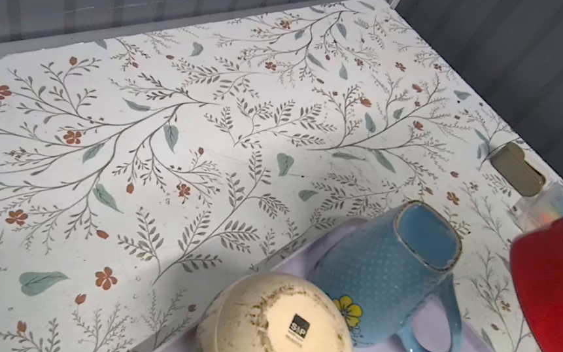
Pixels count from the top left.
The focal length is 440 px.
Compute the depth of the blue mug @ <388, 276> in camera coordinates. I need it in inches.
12.3 in

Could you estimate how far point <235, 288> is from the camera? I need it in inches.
10.5 in

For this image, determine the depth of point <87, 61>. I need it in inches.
17.1 in

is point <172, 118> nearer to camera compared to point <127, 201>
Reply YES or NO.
NO

